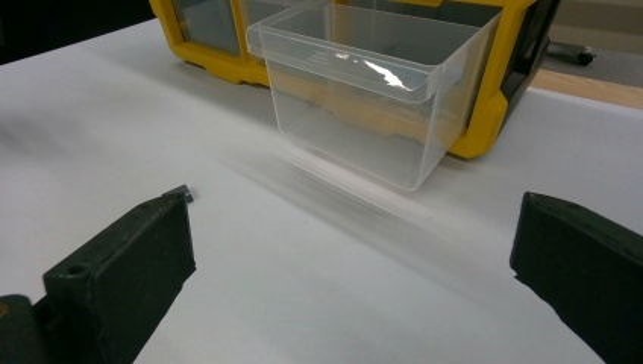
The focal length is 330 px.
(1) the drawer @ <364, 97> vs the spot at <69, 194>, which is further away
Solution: I'd go with the spot at <69, 194>.
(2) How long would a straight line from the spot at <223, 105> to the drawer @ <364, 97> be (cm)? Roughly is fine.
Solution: It's about 20 centimeters.
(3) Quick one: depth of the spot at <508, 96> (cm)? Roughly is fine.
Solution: The spot at <508, 96> sits about 22 centimeters away.
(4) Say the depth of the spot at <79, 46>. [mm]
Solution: It's 502 millimeters away.
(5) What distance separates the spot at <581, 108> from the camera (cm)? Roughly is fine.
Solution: Its depth is about 29 centimeters.
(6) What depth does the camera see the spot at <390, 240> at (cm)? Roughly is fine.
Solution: It's 20 centimeters away.
